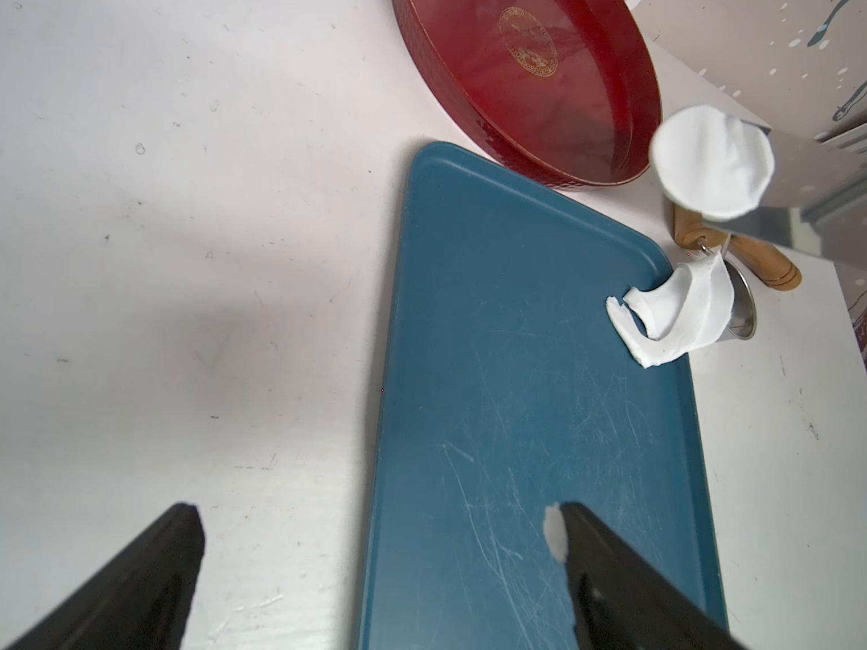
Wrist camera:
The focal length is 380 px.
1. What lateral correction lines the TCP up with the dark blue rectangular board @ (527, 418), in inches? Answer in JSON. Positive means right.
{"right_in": 4}
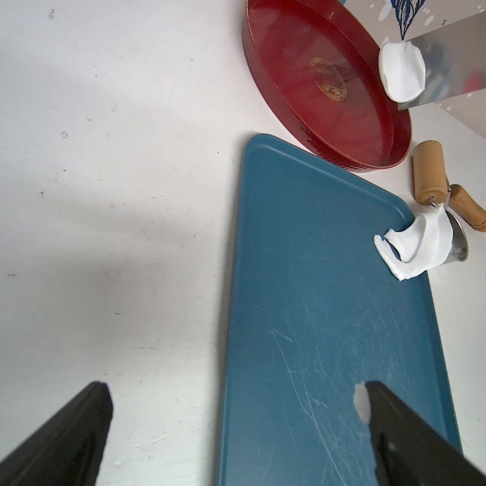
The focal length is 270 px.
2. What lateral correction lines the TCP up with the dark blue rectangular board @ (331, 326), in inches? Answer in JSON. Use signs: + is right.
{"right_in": 3}
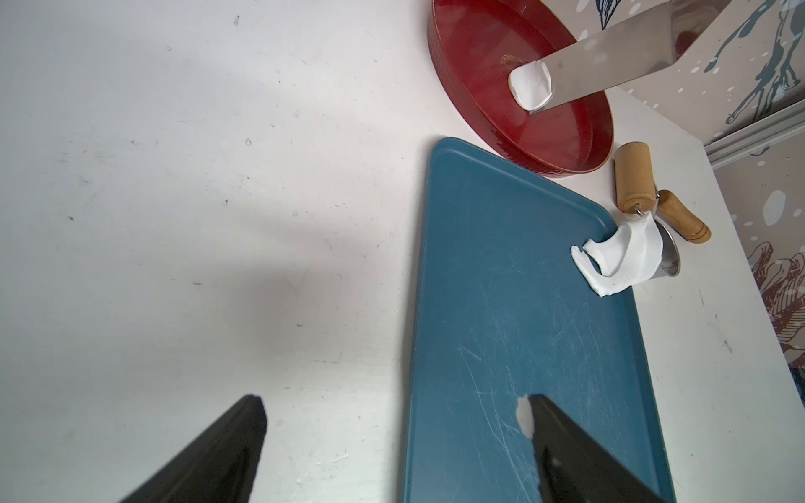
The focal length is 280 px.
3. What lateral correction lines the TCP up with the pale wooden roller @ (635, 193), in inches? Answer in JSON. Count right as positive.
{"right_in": 12}
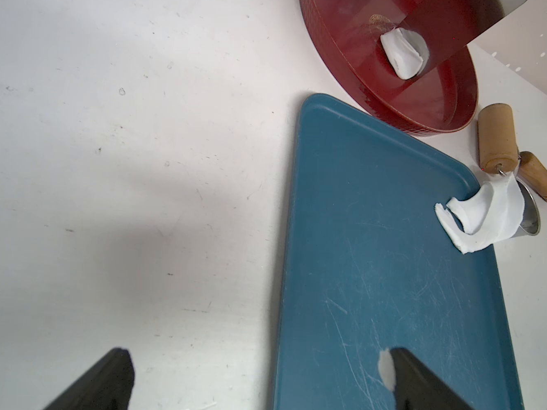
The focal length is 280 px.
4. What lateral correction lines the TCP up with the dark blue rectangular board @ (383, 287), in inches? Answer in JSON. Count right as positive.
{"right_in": 4}
